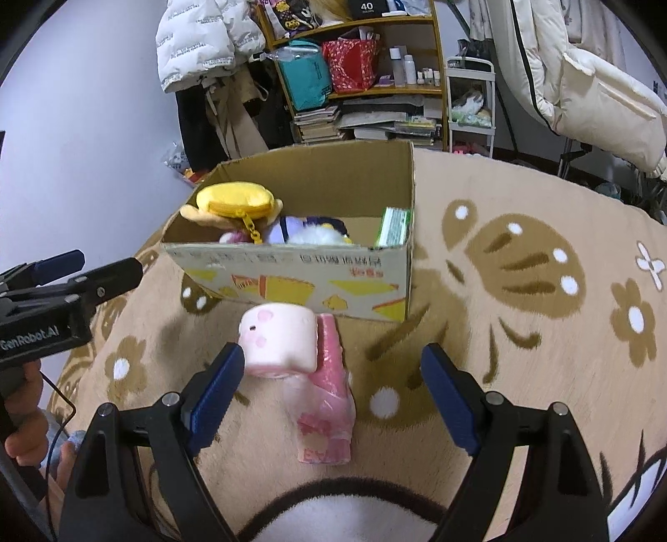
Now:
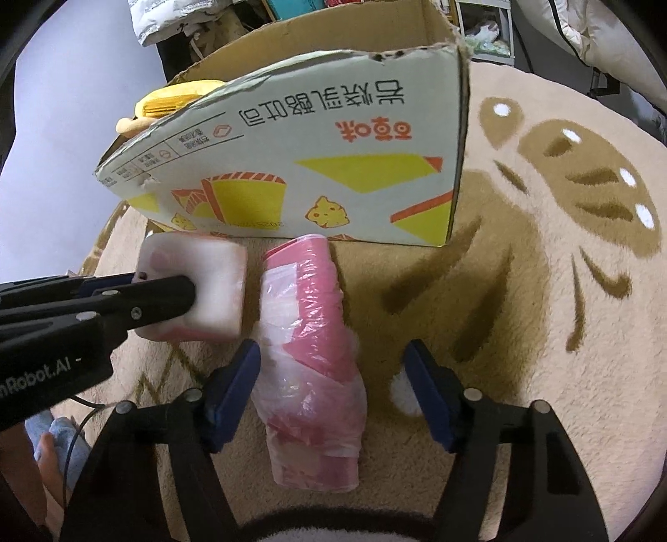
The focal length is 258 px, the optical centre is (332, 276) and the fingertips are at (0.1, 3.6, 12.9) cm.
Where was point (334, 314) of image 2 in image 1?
[337, 360]
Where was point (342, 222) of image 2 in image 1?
[343, 308]
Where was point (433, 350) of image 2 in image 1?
[395, 382]
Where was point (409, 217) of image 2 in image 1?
[382, 308]
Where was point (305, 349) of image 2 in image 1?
[321, 378]
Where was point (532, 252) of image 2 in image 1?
[461, 324]
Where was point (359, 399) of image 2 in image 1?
[351, 408]
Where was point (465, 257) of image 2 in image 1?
[417, 328]
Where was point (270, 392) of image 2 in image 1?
[299, 402]
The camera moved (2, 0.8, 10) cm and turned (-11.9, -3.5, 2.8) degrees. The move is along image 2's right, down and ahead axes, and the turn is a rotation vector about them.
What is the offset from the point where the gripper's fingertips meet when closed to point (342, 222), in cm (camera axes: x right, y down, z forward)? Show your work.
In image 1: (343, 308)
Lens distortion: small
With the camera's turn undone = (343, 308) rotated by (11.9, 3.5, -2.8) degrees = (359, 253)
Shift in y = 253 - 222 = 31 px
Pixels from centre = 253 - 276 = -23 px
Depth = (focal length · move down - pixels from centre · move ahead) / shift = (258 · 0.8 - (-23) · 10) / 31 = (206.4 - (-230)) / 31 = 436.4 / 31 = 14.1 cm
Right of the camera = (x - centre x) · depth / focal length = (342 - 332) · 14.1 / 258 = 0.5 cm
Down from the camera = (y - centre y) · depth / focal length = (222 - 276) · 14.1 / 258 = -3.0 cm
Offset = (right, down, depth) - fingertips = (0.5, -3.0, 14.1) - (0.1, 3.6, 12.9) = (0.4, -6.6, 1.2) cm
Between the fingers? no
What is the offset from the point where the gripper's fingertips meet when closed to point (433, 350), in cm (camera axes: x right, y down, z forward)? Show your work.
In image 1: (395, 382)
Lens distortion: too large to triangulate
Depth ≈ 11.9 cm
Right of the camera ≈ 5.1 cm
Down from the camera ≈ 3.7 cm
Offset = (right, down, depth) - fingertips = (5.1, 3.7, 11.9) - (0.1, 3.6, 12.9) = (5.0, 0.1, -1.0) cm
Between the fingers? maybe
